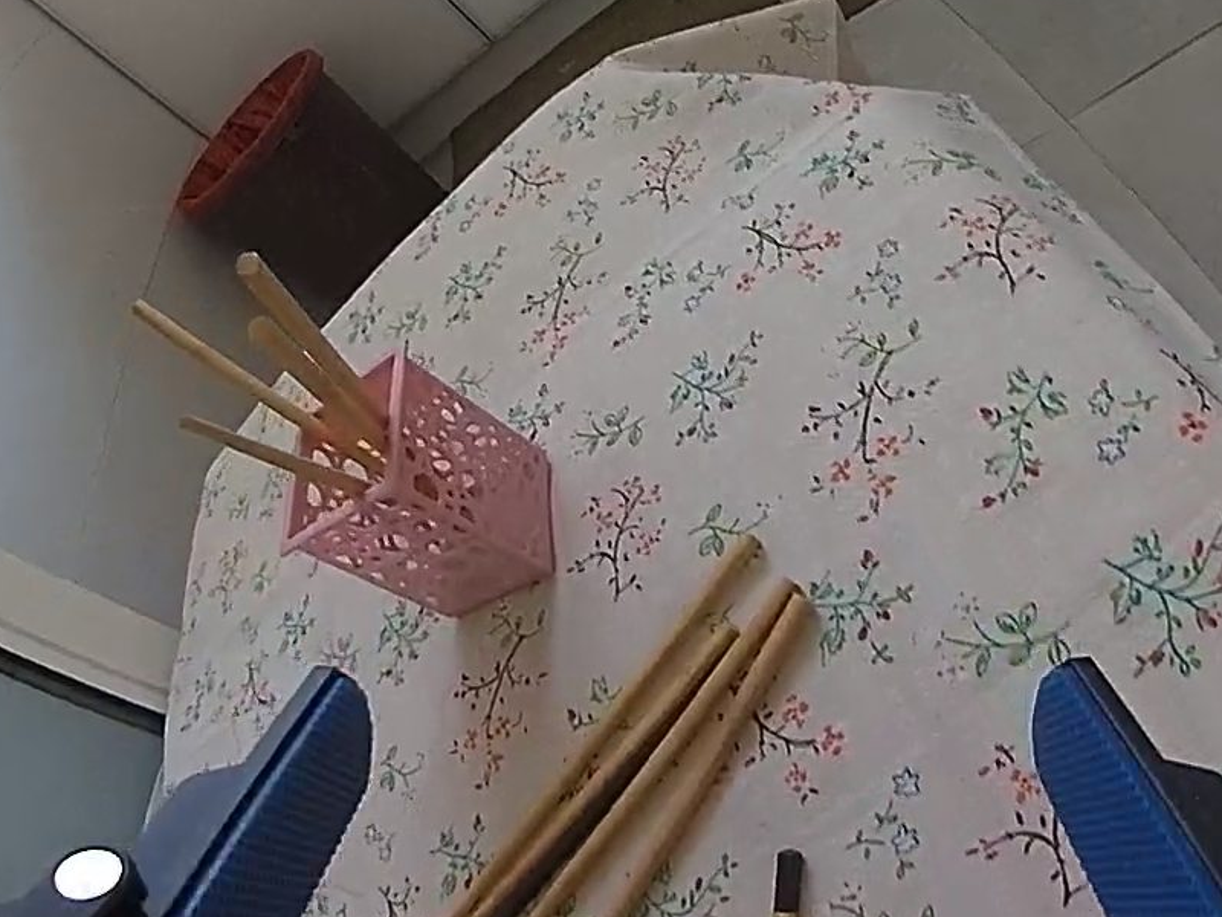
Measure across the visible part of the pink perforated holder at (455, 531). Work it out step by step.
True span ≈ 9.2 cm
Edge pixels: (381, 588), (495, 419)
Apparent span = √((495 − 381)² + (588 − 419)²) = 204 px
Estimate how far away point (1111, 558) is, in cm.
27.7
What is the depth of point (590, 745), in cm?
35.1
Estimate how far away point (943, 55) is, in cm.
82.3
